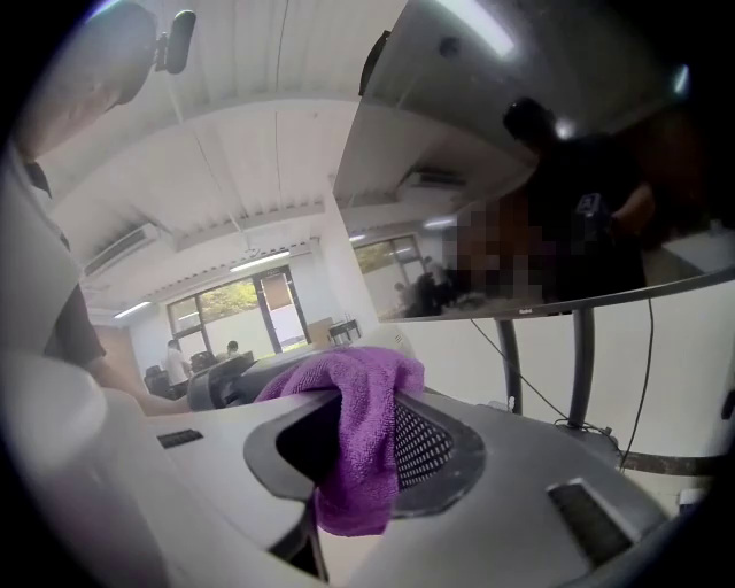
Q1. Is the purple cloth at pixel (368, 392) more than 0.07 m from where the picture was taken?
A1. Yes

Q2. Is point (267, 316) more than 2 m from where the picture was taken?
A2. Yes

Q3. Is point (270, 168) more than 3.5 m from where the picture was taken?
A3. No

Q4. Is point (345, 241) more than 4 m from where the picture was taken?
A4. No

